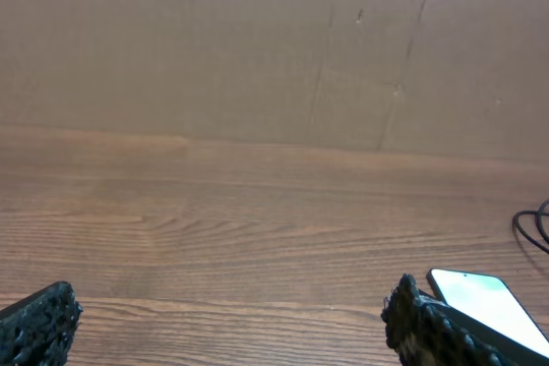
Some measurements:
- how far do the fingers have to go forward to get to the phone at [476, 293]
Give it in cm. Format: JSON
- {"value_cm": 17.2}
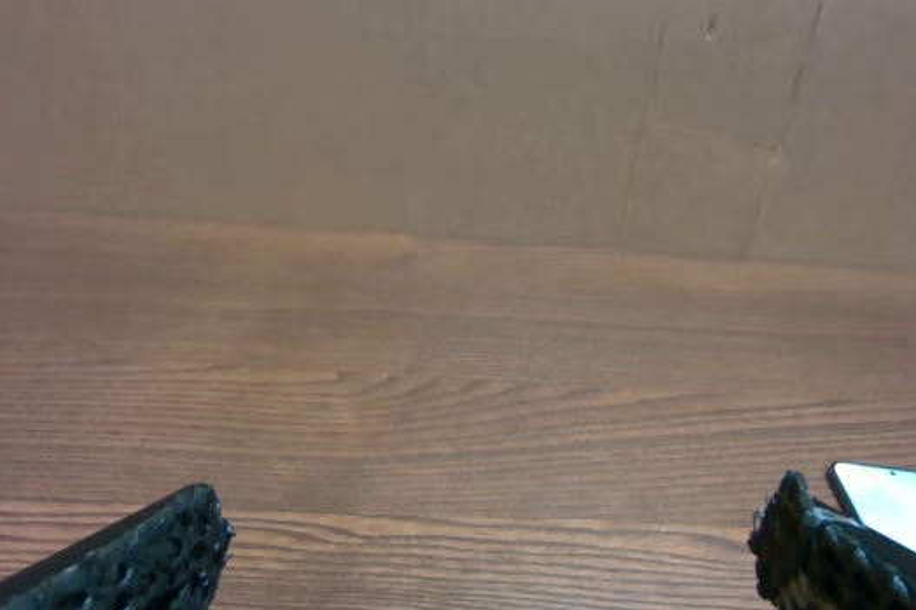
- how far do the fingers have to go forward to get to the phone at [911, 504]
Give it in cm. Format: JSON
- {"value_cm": 17.2}
